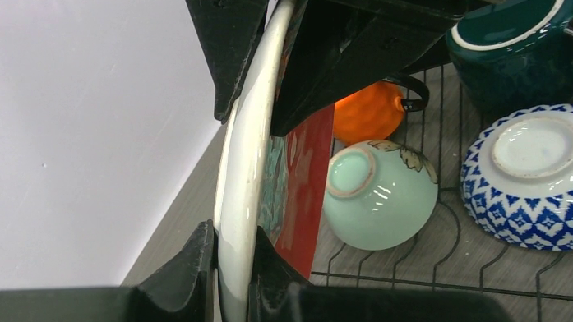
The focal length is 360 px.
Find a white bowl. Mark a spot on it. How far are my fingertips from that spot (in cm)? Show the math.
Where the fingertips would meet: at (227, 232), depth ≈ 14.9 cm
White bowl: at (521, 173), depth ≈ 24.6 cm
Forward = object depth - fingertip depth = 24.6 - 14.9 = 9.7 cm
Right of the fingertips ≈ 20.4 cm
Down from the fingertips ≈ -2.9 cm
Distance = √(forward² + right² + down²) = √(9.7² + 20.4² + (-2.9)²) = 22.8 cm
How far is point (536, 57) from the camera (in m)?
0.26
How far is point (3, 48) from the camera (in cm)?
50.4
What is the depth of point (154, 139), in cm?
66.0
